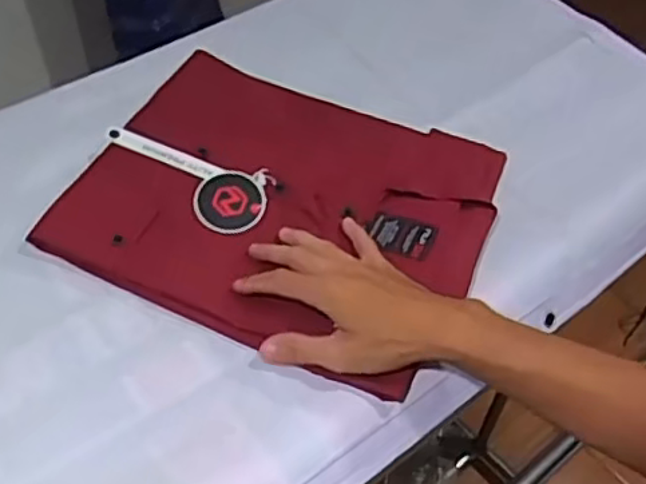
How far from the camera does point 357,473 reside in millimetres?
533

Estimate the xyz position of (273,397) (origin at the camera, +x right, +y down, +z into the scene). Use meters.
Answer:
(-0.036, 0.113, 0.553)

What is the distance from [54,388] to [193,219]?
6.73 inches

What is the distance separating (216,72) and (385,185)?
0.213 meters

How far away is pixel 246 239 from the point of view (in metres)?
0.635

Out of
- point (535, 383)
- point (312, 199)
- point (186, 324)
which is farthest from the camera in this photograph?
point (312, 199)

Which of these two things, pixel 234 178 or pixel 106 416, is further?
pixel 234 178

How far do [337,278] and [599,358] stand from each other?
19.2 cm

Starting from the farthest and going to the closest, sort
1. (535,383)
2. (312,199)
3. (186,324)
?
(312,199), (186,324), (535,383)

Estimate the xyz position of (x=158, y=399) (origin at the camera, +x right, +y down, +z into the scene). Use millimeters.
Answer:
(-119, 114, 558)

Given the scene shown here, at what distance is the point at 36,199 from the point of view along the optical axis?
66.6cm

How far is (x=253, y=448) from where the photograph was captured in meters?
0.526

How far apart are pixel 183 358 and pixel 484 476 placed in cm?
109.7

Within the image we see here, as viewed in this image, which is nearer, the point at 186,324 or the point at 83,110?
the point at 186,324

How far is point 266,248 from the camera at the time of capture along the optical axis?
620 millimetres

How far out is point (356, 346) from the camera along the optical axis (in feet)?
1.757

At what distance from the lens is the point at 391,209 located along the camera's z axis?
0.659m

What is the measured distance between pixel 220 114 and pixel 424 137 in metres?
0.192

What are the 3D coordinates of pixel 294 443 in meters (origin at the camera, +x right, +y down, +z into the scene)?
(-0.019, 0.140, 0.530)

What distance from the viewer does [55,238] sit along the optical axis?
0.624 metres

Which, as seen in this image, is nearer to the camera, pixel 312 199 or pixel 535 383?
pixel 535 383

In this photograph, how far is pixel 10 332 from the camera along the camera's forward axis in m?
0.597

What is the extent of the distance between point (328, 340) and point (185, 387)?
0.370 feet
